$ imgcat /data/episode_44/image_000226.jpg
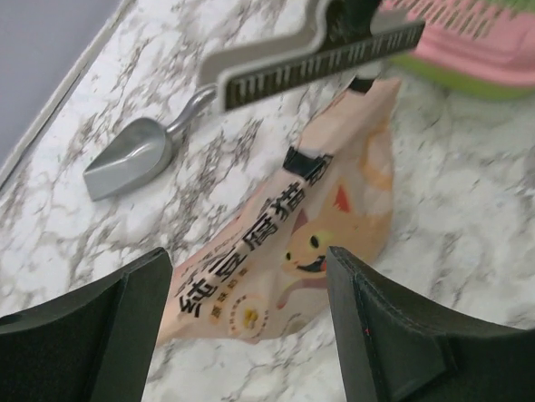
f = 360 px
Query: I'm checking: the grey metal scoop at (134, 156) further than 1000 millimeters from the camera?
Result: No.
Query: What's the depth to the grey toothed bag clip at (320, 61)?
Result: 177 millimeters.
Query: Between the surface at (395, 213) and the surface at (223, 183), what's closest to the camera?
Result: The surface at (395, 213).
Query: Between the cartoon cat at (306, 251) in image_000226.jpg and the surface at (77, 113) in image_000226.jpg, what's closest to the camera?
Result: The cartoon cat at (306, 251) in image_000226.jpg.
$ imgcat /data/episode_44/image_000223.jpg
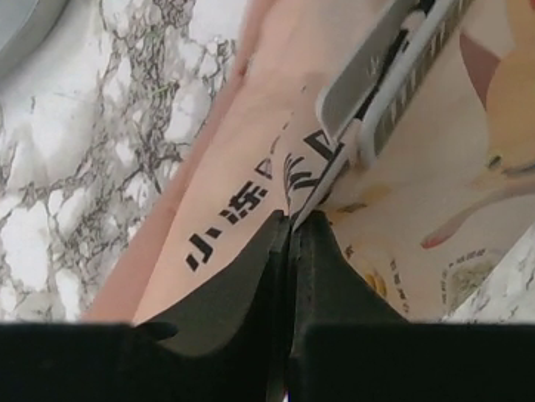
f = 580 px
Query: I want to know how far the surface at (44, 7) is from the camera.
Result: 324 millimeters.
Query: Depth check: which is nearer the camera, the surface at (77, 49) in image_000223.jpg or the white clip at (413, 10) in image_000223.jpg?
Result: The white clip at (413, 10) in image_000223.jpg.
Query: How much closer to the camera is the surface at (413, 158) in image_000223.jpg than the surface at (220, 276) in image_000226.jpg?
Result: 99 millimeters.
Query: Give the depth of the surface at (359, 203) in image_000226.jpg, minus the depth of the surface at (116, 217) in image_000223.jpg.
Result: -73 millimeters.
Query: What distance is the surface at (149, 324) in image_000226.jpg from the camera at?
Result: 116 millimeters.
